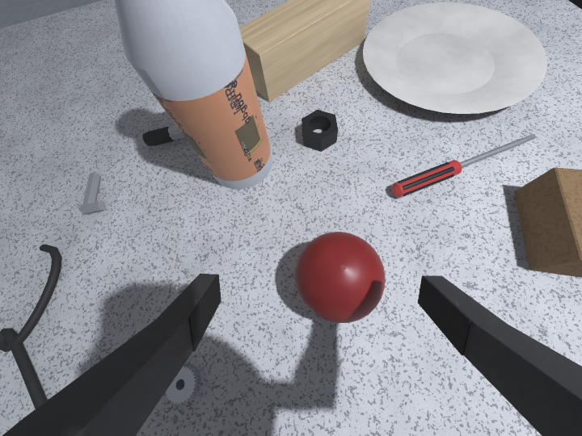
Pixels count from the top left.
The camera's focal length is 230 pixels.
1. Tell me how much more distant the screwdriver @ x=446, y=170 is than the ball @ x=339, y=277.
Around 65 millimetres deeper.
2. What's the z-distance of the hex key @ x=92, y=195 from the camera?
221 millimetres.
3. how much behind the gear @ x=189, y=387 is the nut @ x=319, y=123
Around 76 millimetres, I think.
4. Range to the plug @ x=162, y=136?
Its depth is about 234 millimetres.
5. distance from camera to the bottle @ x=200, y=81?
Looks like 118 millimetres.
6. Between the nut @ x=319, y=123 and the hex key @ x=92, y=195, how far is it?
About 230 millimetres, straight-line.
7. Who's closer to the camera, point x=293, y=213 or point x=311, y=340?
Point x=311, y=340.
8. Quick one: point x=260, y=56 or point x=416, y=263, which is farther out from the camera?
Farther: point x=260, y=56
